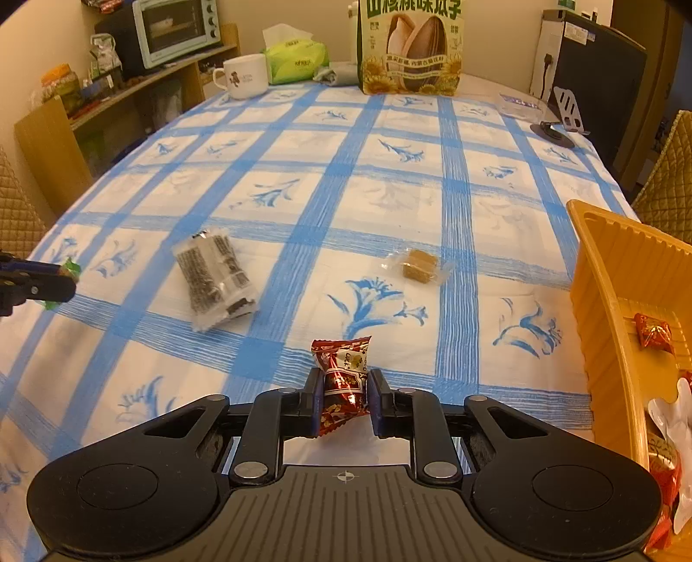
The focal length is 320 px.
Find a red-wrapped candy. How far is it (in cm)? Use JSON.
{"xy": [342, 359], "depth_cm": 14.4}
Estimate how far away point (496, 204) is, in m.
0.286
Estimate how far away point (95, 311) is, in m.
0.215
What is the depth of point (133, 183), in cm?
34.5
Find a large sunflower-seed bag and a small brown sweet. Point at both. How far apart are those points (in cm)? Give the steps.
Large sunflower-seed bag: at (411, 42), depth ≈ 42.2 cm
Small brown sweet: at (419, 266), depth ≈ 22.1 cm
Gap across the image ≈ 42.8 cm
Depth gap = 42.2 - 22.1 = 20.1 cm
Total distance = sqrt(gap across the image^2 + depth gap^2) = sqrt(42.8^2 + 20.1^2) = 47.3 cm
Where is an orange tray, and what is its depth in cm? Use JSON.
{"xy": [606, 291], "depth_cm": 13.4}
